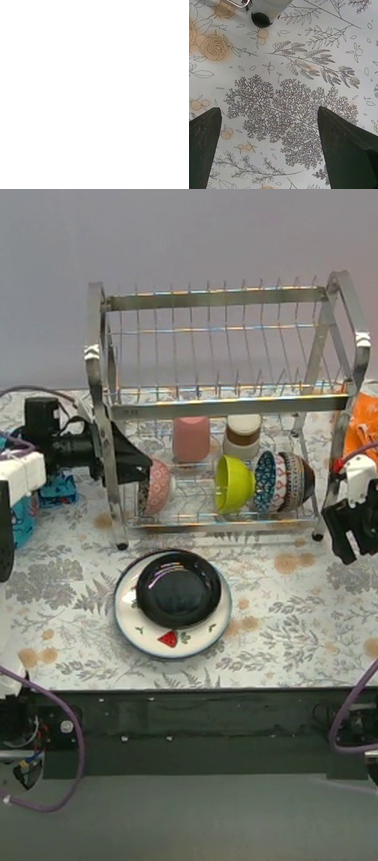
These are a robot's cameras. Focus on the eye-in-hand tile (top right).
1. Tell me the along-axis distance from the gripper's tips to the floral table cover at [286, 99].
5.7cm from the fingertips.
2. What side-to-side motion aligns the claw with the floral table cover at [286, 99]?
Close to 1.9cm right.
